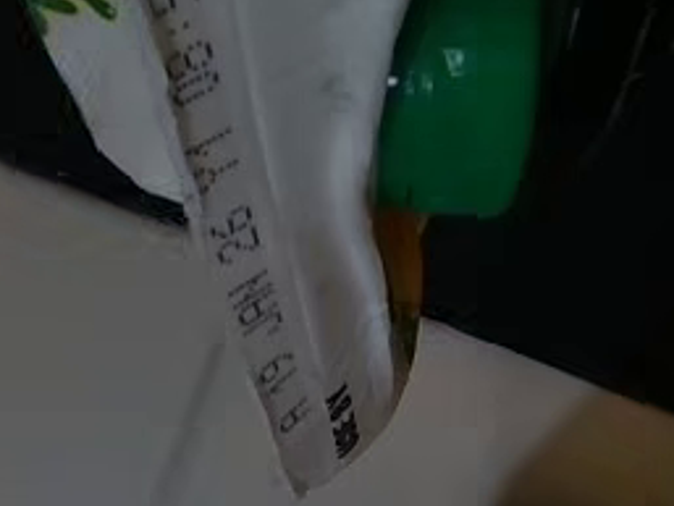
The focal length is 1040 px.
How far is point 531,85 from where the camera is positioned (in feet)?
0.230

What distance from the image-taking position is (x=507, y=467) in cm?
67.7

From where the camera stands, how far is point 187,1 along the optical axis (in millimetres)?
60

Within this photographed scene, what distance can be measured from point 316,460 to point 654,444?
0.646 metres

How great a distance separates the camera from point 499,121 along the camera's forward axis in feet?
0.236

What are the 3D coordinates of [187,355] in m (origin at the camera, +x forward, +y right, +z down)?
(0.679, -0.099, 0.068)

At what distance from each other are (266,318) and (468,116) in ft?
0.063

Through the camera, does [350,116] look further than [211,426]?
No

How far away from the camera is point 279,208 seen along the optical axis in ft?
0.220

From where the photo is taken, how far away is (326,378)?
0.077 m

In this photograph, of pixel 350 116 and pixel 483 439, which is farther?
pixel 483 439

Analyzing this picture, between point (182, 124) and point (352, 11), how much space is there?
1.2cm

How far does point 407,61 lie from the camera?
0.071 meters

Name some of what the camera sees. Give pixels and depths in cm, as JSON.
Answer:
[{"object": "green cap", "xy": [465, 69], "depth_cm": 7.0}, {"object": "white drink carton", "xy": [260, 116], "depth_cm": 6.4}]

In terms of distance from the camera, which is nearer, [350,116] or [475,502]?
[350,116]

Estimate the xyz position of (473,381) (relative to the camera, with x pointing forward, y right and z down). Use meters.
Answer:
(0.678, 0.088, 0.085)

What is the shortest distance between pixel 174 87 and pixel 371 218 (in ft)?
0.056

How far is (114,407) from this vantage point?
68.0cm
